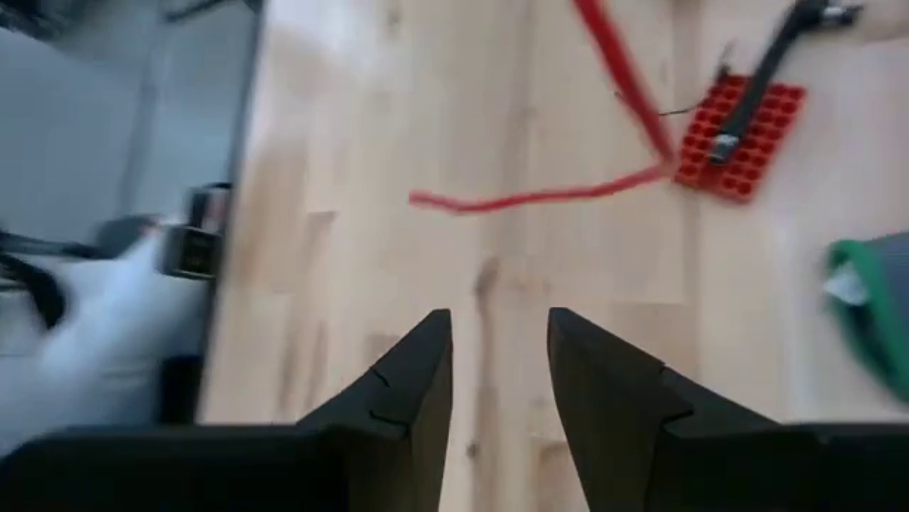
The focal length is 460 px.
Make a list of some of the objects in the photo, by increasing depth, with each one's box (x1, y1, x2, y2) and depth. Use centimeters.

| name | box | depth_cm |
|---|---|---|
| gray green fabric | [828, 233, 909, 401] | 20.9 |
| red perforated block | [675, 75, 807, 203] | 24.3 |
| red strap | [409, 0, 675, 213] | 29.0 |

